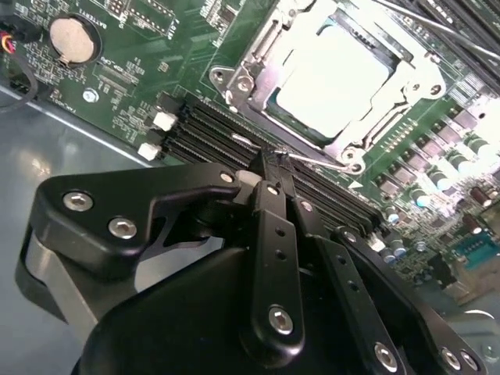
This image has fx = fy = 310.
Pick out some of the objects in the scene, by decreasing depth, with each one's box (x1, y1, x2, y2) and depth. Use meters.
1. cylindrical capacitor: [413, 274, 423, 286]; 0.233 m
2. cylindrical capacitor: [421, 270, 433, 281]; 0.225 m
3. cylindrical capacitor: [379, 248, 396, 264]; 0.214 m
4. cylindrical capacitor: [414, 241, 427, 252]; 0.213 m
5. cylindrical capacitor: [390, 240, 407, 258]; 0.209 m
6. cylindrical capacitor: [462, 213, 482, 234]; 0.192 m
7. cylindrical capacitor: [385, 207, 400, 223]; 0.192 m
8. cylindrical capacitor: [470, 187, 492, 208]; 0.184 m
9. cylindrical capacitor: [410, 188, 431, 208]; 0.181 m
10. green motherboard: [16, 0, 500, 285]; 0.180 m
11. cylindrical capacitor: [429, 171, 452, 191]; 0.175 m
12. black ram slot: [164, 97, 384, 234]; 0.170 m
13. cylindrical capacitor: [449, 154, 473, 173]; 0.169 m
14. cylindrical capacitor: [467, 137, 496, 158]; 0.163 m
15. black ram slot: [399, 0, 500, 92]; 0.146 m

